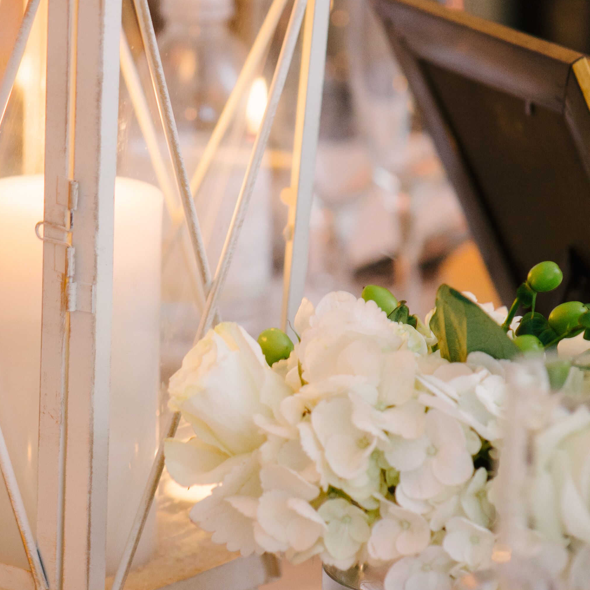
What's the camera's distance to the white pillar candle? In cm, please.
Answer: 90.6 cm
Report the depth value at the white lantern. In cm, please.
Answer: 87.4 cm
